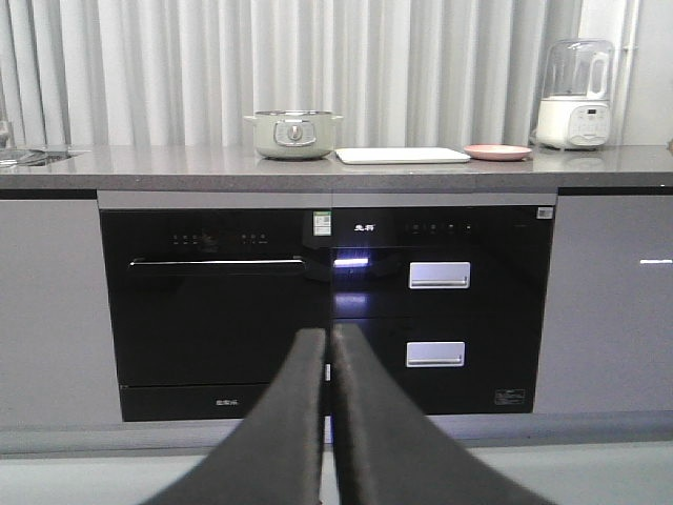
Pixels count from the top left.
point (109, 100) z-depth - 1.86m
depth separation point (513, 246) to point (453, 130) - 0.55m
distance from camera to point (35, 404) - 1.44m
